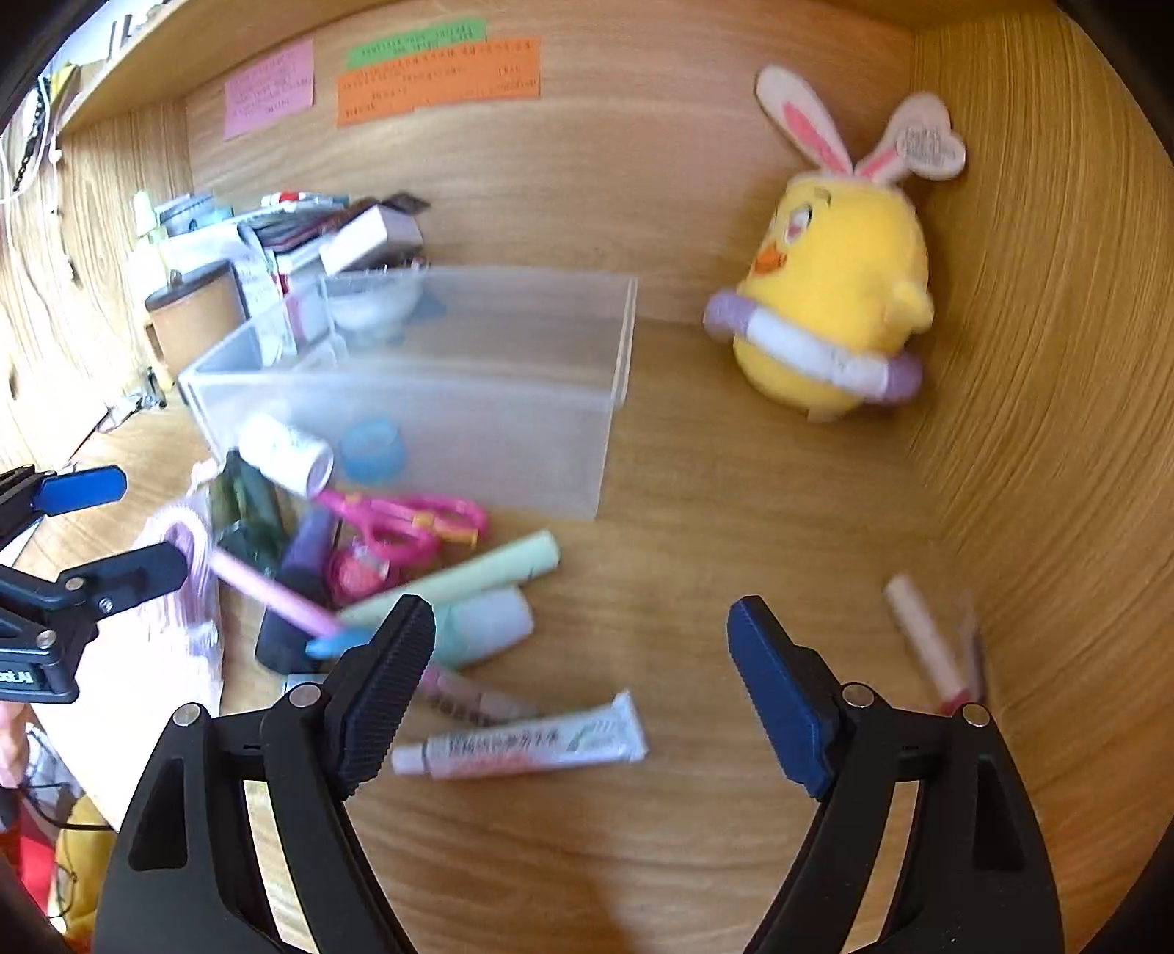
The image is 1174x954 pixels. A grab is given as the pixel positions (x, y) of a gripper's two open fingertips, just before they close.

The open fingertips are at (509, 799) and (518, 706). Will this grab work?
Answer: Yes

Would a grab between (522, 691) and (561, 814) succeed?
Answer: Yes

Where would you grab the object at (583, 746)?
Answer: [[512, 704], [536, 803]]

